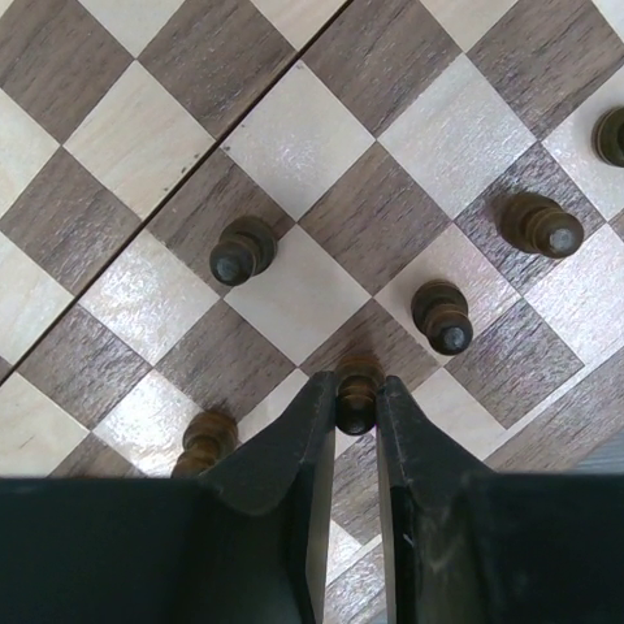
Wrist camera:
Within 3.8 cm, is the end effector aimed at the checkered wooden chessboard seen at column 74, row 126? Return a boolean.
false
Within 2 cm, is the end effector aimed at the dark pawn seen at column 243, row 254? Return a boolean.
false
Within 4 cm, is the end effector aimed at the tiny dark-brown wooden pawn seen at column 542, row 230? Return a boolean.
false
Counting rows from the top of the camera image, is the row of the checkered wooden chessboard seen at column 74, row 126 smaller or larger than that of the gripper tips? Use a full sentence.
The row number is smaller for the checkered wooden chessboard seen at column 74, row 126.
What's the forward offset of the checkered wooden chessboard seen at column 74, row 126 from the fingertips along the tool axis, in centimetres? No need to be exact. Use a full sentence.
The checkered wooden chessboard seen at column 74, row 126 lies ahead of the gripper tips, along the gripper axis, by 5 cm.
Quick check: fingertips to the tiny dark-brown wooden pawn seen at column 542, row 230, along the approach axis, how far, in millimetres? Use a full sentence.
Along where the gripper points, the separation between its tips and the tiny dark-brown wooden pawn seen at column 542, row 230 is 17 mm.
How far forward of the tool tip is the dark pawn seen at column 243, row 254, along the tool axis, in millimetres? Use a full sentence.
The approach depth from the fingertips to the dark pawn seen at column 243, row 254 is about 13 mm.
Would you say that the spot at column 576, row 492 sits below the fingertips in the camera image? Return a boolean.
True.
